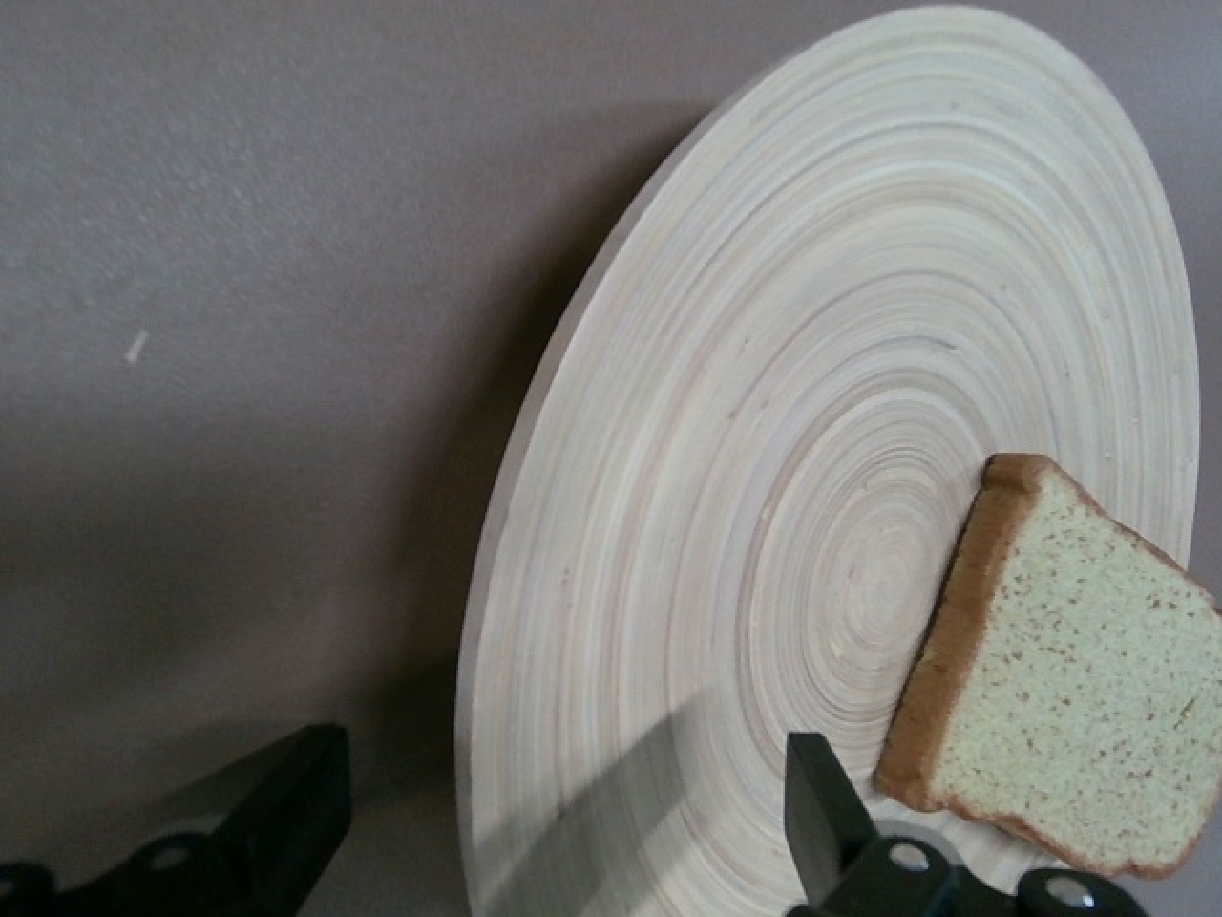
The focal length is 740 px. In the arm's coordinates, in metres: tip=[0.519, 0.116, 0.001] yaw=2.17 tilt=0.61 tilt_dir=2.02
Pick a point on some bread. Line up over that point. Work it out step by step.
Bread: at (1058, 717)
Going straight down, the gripper lands at: (570, 746)
Offset right in the image ≈ 0.161 m
Offset up in the image ≈ -0.031 m (measured parallel to the ground, though from here the point appears above the landing spot)
Image right, in the arm's axes = (cos(yaw), sin(yaw)) = (cos(2.17), sin(2.17)) = (-0.564, 0.826)
Image up, in the arm's axes = (-sin(yaw), cos(yaw)) = (-0.826, -0.564)
Move = offset right * image right + offset up * image up = 0.161 * (-0.564, 0.826) + (-0.031) * (-0.826, -0.564) = (-0.065, 0.150) m
Goal = tip + move = (0.519, 0.116) + (-0.065, 0.150) = (0.454, 0.266) m
Distance to move = sqrt((-0.065)^2 + 0.150^2) = 0.163 m
Already lined up (within 0.02 m)? 0.163 >= 0.02, so no
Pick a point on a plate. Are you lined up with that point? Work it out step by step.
Plate: at (902, 268)
Going straight down, the gripper lands at: (570, 746)
Offset right in the image ≈ 0.101 m
Offset up in the image ≈ 0.107 m
Image right, in the arm's axes = (cos(yaw), sin(yaw)) = (cos(2.17), sin(2.17)) = (-0.564, 0.826)
Image up, in the arm's axes = (-sin(yaw), cos(yaw)) = (-0.826, -0.564)
Move = offset right * image right + offset up * image up = 0.101 * (-0.564, 0.826) + 0.107 * (-0.826, -0.564) = (-0.145, 0.023) m
Goal = tip + move = (0.519, 0.116) + (-0.145, 0.023) = (0.374, 0.139) m
Distance to move = sqrt((-0.145)^2 + 0.023^2) = 0.147 m
Lined up (within 0.02 m)? 0.147 >= 0.02, so no
